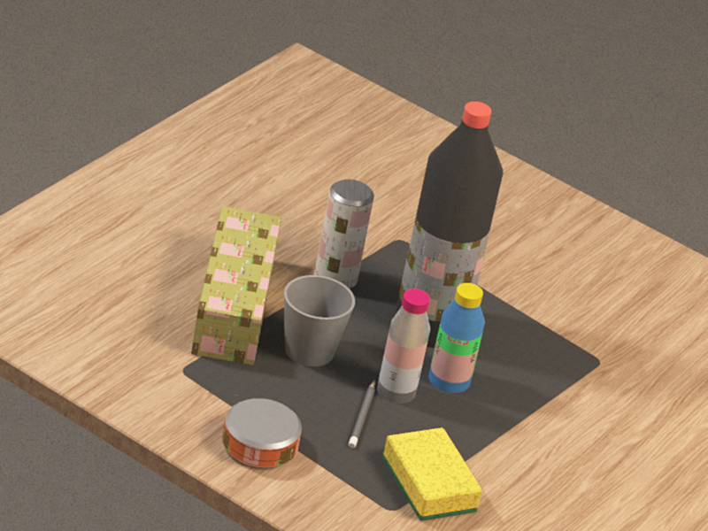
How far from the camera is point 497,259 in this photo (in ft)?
10.84

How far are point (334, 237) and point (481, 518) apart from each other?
16.75 inches

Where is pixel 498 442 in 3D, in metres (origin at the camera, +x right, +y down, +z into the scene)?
(0.165, 0.202, 3.014)

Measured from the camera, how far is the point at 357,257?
317.0 cm

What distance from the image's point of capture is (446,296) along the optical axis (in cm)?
309.0

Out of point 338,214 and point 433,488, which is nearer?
point 433,488

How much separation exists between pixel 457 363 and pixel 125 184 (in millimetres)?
526

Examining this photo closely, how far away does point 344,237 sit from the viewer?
3.14 metres

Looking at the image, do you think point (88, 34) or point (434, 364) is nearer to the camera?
point (434, 364)

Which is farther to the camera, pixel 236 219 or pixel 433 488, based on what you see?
pixel 236 219

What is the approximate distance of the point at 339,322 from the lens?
303.0 centimetres

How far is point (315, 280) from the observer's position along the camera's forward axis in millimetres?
3079

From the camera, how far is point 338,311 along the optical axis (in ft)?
10.12

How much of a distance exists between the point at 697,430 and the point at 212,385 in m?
0.57

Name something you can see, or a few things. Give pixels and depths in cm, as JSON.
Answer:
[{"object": "cup", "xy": [315, 318], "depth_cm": 301.4}, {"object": "bottle", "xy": [453, 215], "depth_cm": 302.3}]

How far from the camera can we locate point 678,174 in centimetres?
524.6

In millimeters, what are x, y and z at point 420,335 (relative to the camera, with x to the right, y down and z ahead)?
(75, 79, 2989)

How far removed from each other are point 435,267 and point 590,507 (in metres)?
0.34
